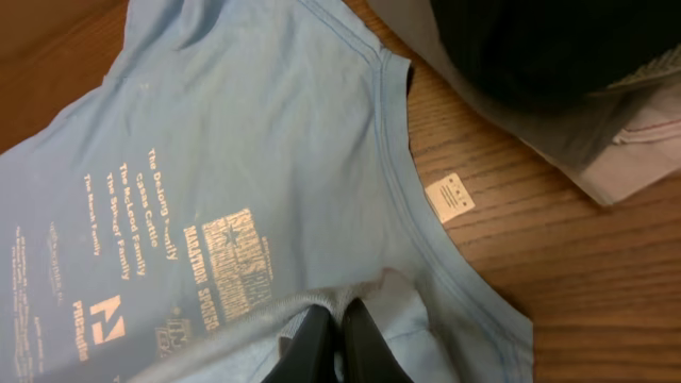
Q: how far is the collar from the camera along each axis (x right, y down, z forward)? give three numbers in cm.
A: 4.3, -2.1, 23.9
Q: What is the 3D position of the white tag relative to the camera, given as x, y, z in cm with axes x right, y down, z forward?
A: 7.5, 0.5, 22.4
